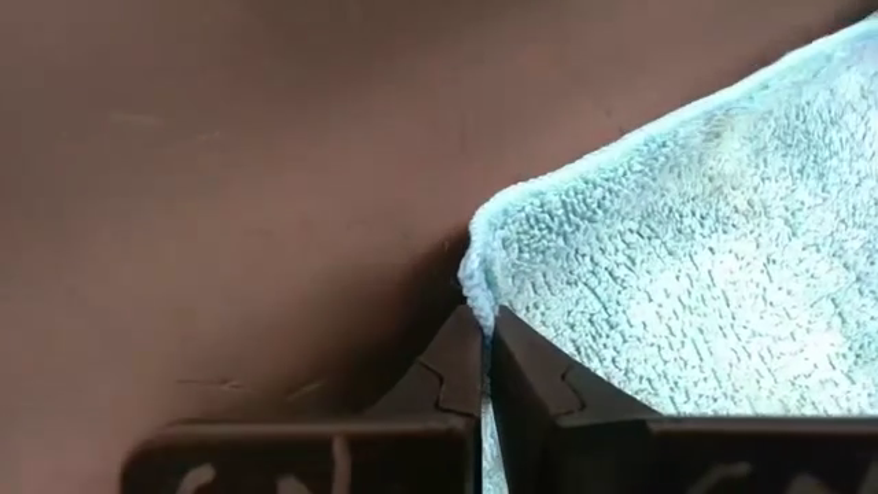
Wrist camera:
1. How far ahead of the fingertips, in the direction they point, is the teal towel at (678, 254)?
~31 millimetres
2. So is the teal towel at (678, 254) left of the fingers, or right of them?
right
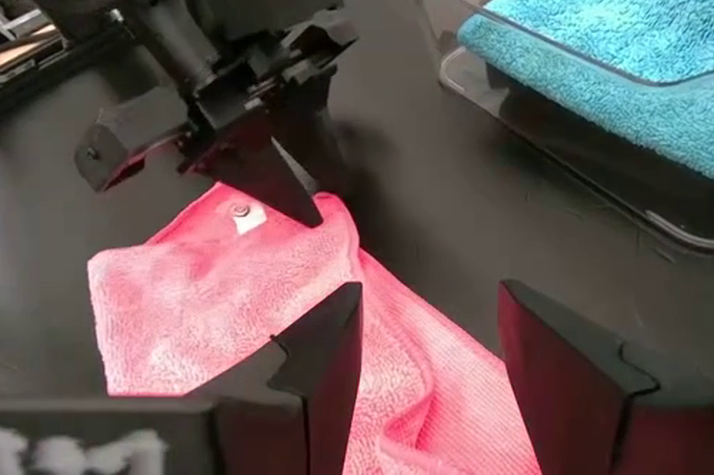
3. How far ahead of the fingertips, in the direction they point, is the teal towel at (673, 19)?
~172 millimetres
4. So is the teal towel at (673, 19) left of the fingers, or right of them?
right
